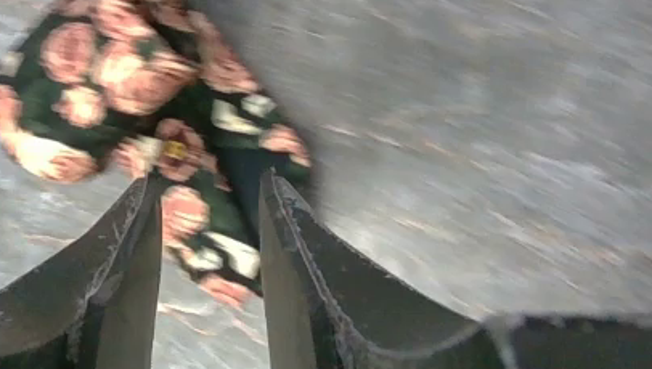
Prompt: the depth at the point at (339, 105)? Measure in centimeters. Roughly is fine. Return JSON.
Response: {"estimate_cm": 25}

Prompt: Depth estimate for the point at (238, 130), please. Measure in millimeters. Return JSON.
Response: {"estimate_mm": 261}

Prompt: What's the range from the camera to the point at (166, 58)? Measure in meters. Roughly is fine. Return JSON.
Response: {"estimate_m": 0.22}

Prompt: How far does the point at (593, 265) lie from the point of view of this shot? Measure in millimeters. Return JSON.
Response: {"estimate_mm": 219}

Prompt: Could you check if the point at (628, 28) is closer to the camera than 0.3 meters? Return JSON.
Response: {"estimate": true}

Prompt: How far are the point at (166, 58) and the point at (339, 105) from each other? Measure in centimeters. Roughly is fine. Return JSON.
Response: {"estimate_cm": 7}

